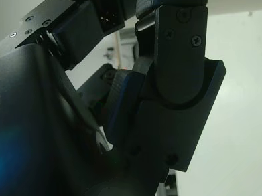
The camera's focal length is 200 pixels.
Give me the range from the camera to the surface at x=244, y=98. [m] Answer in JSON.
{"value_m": 0.286}
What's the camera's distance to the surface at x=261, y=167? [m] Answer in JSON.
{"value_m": 0.271}
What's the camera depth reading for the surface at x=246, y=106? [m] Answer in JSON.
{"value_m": 0.285}
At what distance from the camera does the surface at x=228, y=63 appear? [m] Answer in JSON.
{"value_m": 0.311}
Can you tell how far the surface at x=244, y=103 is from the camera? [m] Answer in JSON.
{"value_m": 0.287}
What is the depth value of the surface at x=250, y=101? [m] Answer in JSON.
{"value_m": 0.274}
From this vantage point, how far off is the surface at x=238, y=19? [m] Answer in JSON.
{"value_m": 0.271}
